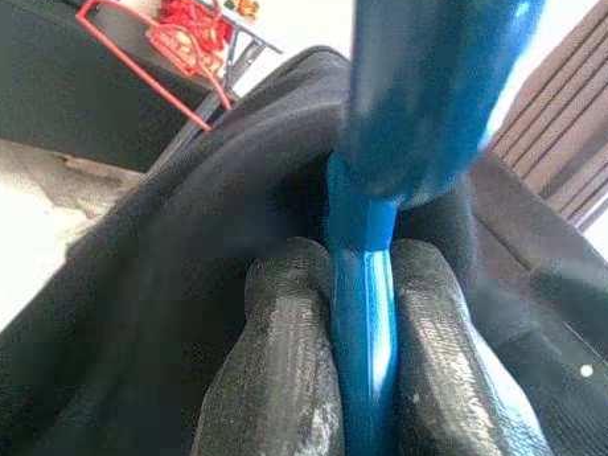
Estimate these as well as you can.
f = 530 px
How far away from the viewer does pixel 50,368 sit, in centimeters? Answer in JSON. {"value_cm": 10.1}
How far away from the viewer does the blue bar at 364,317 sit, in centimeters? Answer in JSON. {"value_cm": 6.7}
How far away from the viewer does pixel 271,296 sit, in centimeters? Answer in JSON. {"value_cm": 7.5}
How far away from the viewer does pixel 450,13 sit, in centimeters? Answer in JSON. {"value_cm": 5.3}
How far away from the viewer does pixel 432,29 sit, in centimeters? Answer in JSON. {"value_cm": 5.5}
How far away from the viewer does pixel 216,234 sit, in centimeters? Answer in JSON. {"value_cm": 9.7}
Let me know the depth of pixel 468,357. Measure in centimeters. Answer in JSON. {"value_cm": 6.3}
